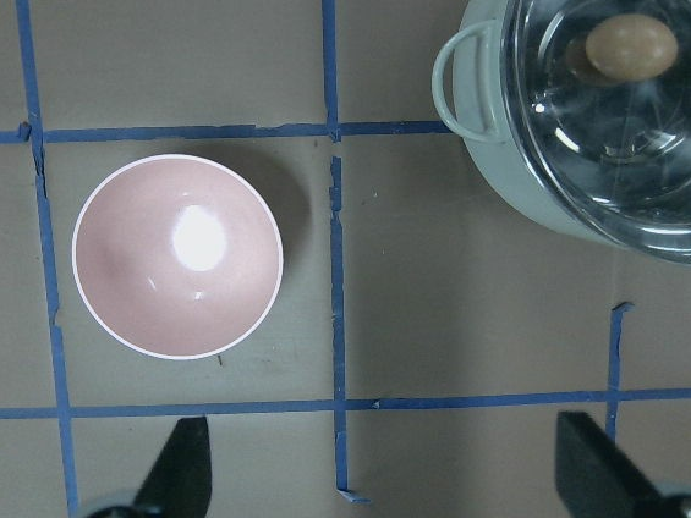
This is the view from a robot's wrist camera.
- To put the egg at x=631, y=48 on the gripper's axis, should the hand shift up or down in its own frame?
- Up
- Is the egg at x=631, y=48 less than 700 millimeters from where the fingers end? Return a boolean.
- True
